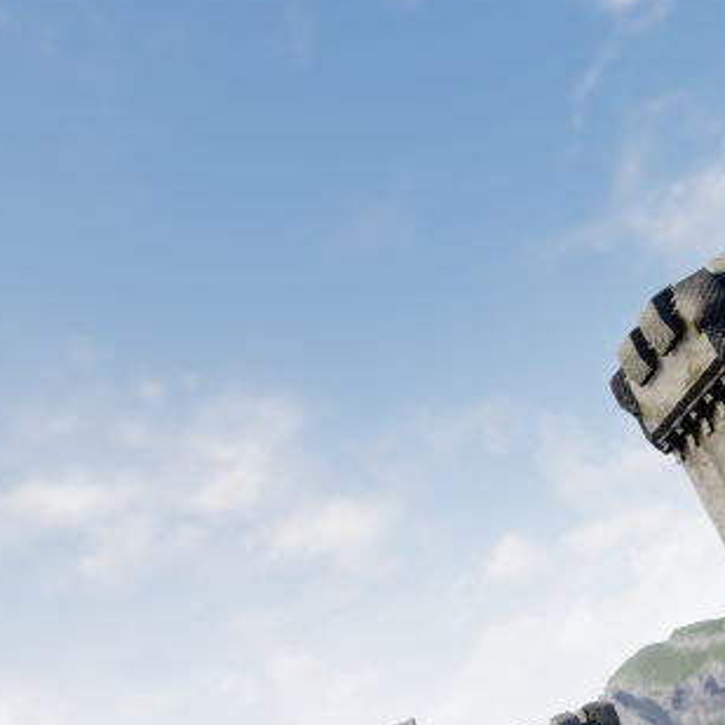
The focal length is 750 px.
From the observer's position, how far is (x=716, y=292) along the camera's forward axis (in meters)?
24.3

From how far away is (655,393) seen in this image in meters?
28.1

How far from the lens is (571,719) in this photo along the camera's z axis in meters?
42.7

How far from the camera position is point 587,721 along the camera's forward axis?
142 ft

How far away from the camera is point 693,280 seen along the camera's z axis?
982 inches

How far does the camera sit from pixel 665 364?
1072 inches
